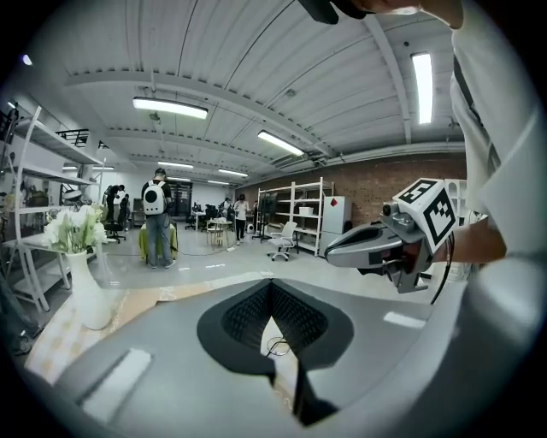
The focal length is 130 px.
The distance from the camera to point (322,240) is 2972 millimetres.
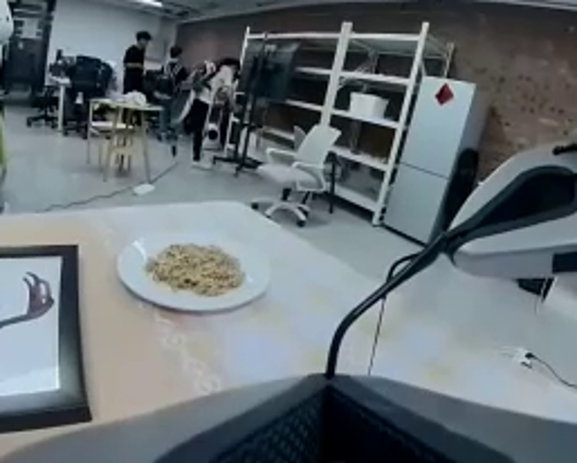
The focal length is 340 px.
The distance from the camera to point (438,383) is 254 millimetres.
